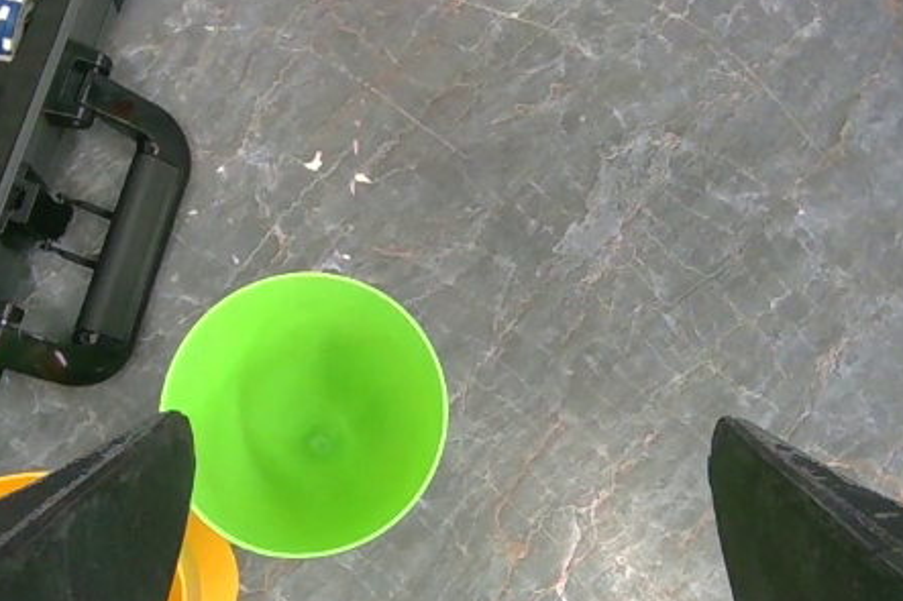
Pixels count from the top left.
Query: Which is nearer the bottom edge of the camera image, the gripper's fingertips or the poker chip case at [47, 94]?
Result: The gripper's fingertips.
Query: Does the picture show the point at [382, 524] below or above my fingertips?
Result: Below.
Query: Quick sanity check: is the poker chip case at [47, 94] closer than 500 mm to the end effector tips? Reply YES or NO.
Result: YES.
